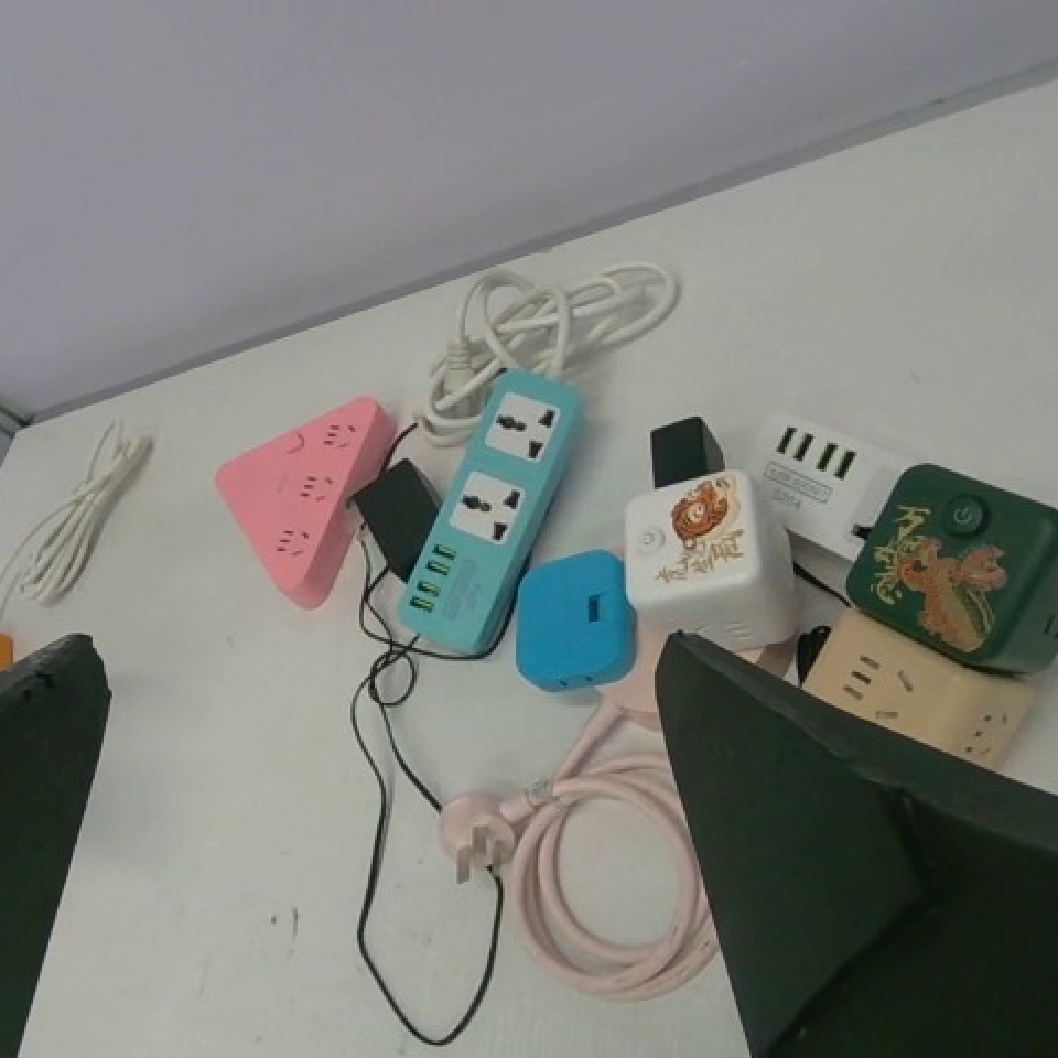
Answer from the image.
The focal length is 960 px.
the teal power strip located at (492, 512) est. width - 2.1 in
further back: the teal power strip located at (492, 512) or the green charger located at (979, 567) - the teal power strip
the teal power strip located at (492, 512) span - 6.2 in
